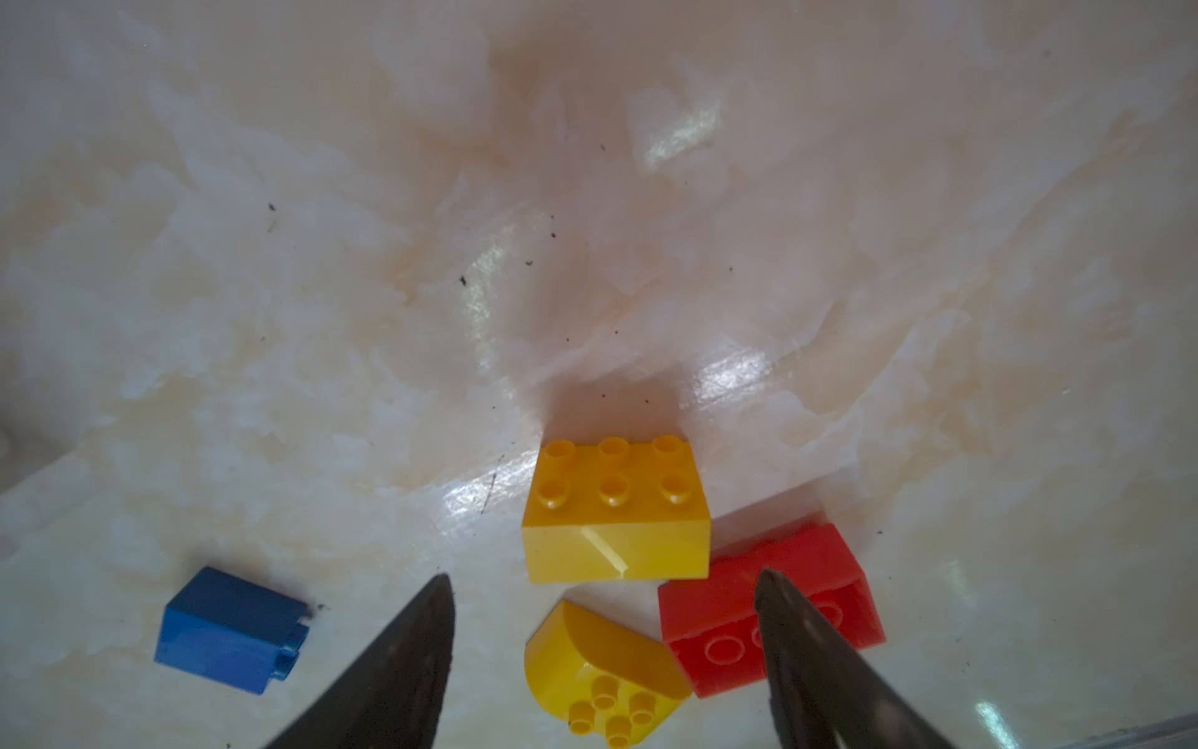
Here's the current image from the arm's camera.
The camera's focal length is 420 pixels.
Once the picture is rotated 180 degrees, which would have the smaller top-origin y pixel value, the yellow brick at 618,518 or the blue brick at 231,635?
(A) the blue brick (B) the yellow brick
Answer: A
Which side of the blue brick at 231,635 would I tap, left or right as seen in the image, to move it farther from the yellow brick at 618,518?
(A) left (B) right
Answer: B
